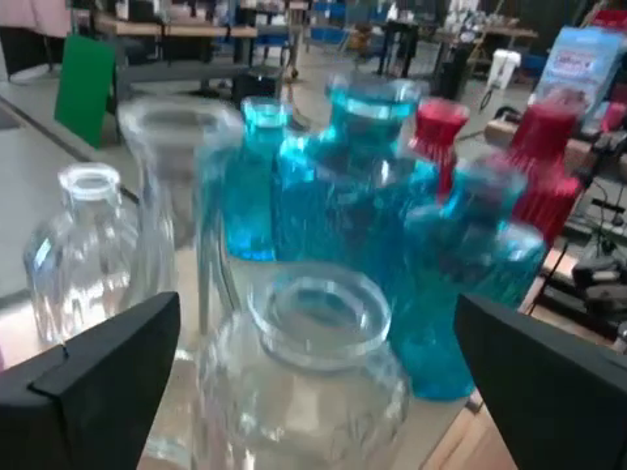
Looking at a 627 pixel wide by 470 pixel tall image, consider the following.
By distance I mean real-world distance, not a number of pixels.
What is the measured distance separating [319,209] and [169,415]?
116 mm

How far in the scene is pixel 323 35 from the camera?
5.834 m

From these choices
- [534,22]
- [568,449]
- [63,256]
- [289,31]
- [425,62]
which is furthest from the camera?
[425,62]

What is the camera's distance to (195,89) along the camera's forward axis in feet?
11.754

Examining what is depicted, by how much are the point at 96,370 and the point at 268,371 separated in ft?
0.163

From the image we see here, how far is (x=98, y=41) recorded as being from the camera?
288.0 cm

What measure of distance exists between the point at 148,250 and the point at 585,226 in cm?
263.4

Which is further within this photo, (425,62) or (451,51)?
(425,62)

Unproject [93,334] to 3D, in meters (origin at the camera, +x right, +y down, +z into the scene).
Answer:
(-0.041, 0.019, 0.076)

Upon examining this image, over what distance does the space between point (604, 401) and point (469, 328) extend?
0.036 m

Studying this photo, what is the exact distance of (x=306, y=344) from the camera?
10.3 centimetres

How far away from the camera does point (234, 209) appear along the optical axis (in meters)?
0.271

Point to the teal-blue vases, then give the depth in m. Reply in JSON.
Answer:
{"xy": [388, 208], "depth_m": 0.205}

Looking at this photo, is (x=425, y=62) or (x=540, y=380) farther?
(x=425, y=62)

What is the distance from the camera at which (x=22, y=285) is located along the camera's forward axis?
1614 mm

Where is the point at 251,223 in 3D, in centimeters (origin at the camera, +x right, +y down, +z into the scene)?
(-4.1, -0.7, 27.4)

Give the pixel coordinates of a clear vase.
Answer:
(308,359)

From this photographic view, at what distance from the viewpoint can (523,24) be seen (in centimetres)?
501.0

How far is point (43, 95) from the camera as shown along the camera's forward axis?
378.2 cm
